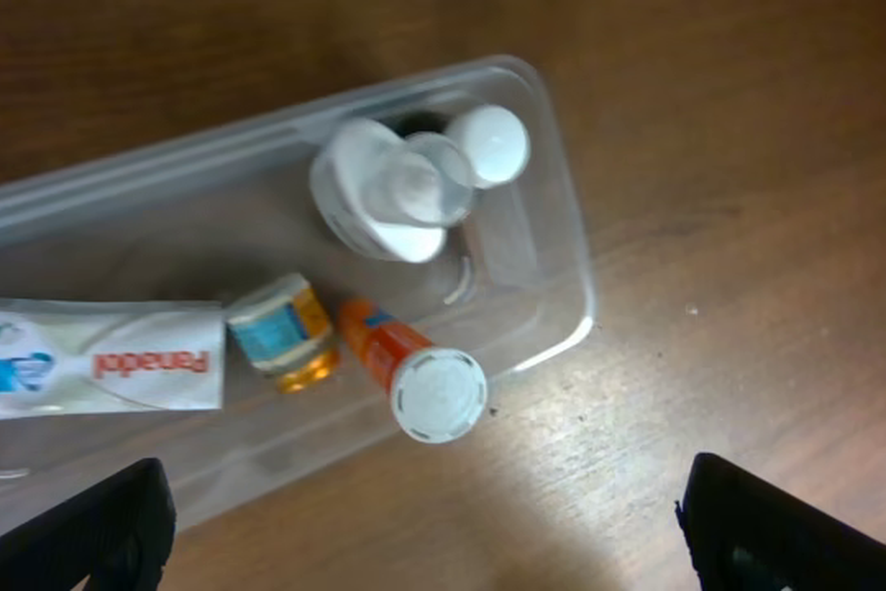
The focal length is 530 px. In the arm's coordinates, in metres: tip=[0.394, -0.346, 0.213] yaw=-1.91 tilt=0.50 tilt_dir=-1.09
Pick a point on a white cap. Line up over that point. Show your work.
White cap: pixel (440, 378)
Going straight down, the gripper lands at: (304, 330)
Gap right in the picture ≈ 0.034 m
Gap up in the picture ≈ -0.003 m
Picture right, in the arm's axes = (cos(yaw), sin(yaw)) = (cos(-1.91), sin(-1.91)) = (-0.333, -0.943)
Picture up, in the arm's axes = (-sin(yaw), cos(yaw)) = (0.943, -0.333)
Move = gap right × picture right + gap up × picture up = 0.034 × (-0.333, -0.943) + (-0.003) × (0.943, -0.333) = (-0.014, -0.031) m
New position = tip + move = (0.394, -0.346) + (-0.014, -0.031) = (0.380, -0.377) m
Distance to move = √((-0.014)² + (-0.031)²) = 0.034 m
Lined up to begin with (within 0.02 m)? 0.034 ≥ 0.02, so no
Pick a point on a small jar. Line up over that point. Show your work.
Small jar: pixel (279, 325)
Going straight down, the gripper lands at: (304, 330)
Gap right in the picture ≈ -0.011 m
Gap up in the picture ≈ 0.002 m
Picture right, in the arm's axes = (cos(yaw), sin(yaw)) = (cos(-1.91), sin(-1.91)) = (-0.333, -0.943)
Picture up, in the arm's axes = (-sin(yaw), cos(yaw)) = (0.943, -0.333)
Move = gap right × picture right + gap up × picture up = -0.011 × (-0.333, -0.943) + 0.002 × (0.943, -0.333) = (0.006, 0.010) m
New position = tip + move = (0.394, -0.346) + (0.006, 0.010) = (0.400, -0.336) m
Distance to move = √(0.006² + 0.010²) = 0.012 m
Lined up to begin with (within 0.02 m)? 0.012 < 0.02, so yes
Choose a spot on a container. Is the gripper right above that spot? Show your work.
Container: pixel (181, 220)
Going straight down, the gripper lands at: (304, 330)
Gap right in the picture ≈ -0.058 m
Gap up in the picture ≈ 0.054 m
Picture right, in the arm's axes = (cos(yaw), sin(yaw)) = (cos(-1.91), sin(-1.91)) = (-0.333, -0.943)
Picture up, in the arm's axes = (-sin(yaw), cos(yaw)) = (0.943, -0.333)
Move = gap right × picture right + gap up × picture up = -0.058 × (-0.333, -0.943) + 0.054 × (0.943, -0.333) = (0.070, 0.037) m
New position = tip + move = (0.394, -0.346) + (0.070, 0.037) = (0.464, -0.309) m
Distance to move = √(0.070² + 0.037²) = 0.079 m
Lined up (within 0.02 m)? 0.079 ≥ 0.02, so no
